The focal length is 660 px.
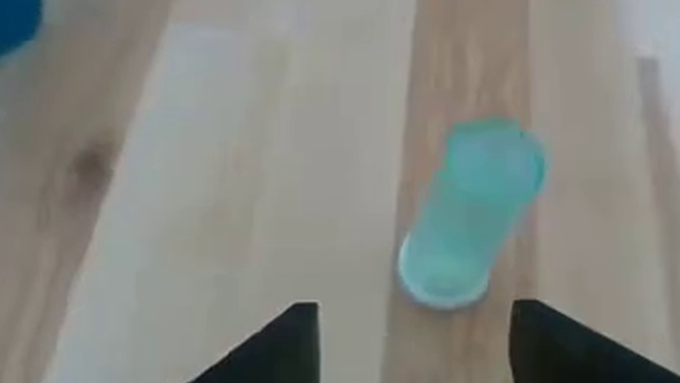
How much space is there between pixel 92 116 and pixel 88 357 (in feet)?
0.251

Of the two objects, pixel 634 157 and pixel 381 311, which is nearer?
pixel 381 311

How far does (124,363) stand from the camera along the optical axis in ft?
0.555

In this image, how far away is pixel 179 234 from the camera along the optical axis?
0.190 metres

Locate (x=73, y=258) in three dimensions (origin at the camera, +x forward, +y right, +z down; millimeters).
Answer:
(182, -73, 19)

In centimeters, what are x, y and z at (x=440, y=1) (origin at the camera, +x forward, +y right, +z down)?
(25.5, 3.9, -7.3)

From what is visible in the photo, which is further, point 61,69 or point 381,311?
point 61,69

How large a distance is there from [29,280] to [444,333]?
0.114 meters

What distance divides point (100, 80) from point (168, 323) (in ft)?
0.282

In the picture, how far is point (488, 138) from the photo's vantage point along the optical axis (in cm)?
14.9

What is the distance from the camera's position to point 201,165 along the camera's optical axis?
0.202 m

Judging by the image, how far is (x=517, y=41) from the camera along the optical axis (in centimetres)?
24.9

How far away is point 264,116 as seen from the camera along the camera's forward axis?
0.706ft

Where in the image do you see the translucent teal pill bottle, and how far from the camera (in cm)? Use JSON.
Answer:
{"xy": [470, 211], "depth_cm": 14.8}

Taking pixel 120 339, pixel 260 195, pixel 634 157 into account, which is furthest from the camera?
pixel 634 157

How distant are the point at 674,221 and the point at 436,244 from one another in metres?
0.100

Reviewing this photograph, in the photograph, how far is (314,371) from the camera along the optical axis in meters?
0.094

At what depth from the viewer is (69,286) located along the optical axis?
0.178 metres
